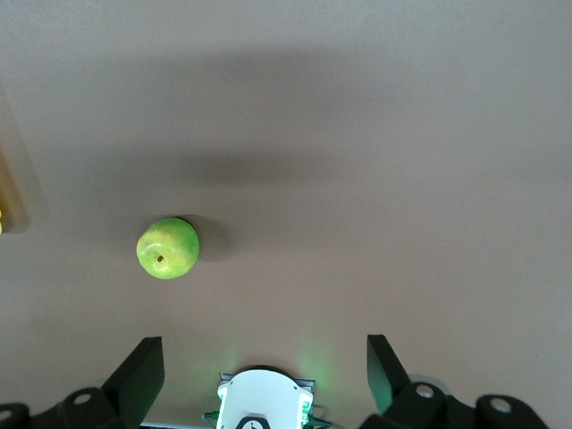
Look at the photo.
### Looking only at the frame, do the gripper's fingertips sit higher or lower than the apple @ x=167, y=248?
lower

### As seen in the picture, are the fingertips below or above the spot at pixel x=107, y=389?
above

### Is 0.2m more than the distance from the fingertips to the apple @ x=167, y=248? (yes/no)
no

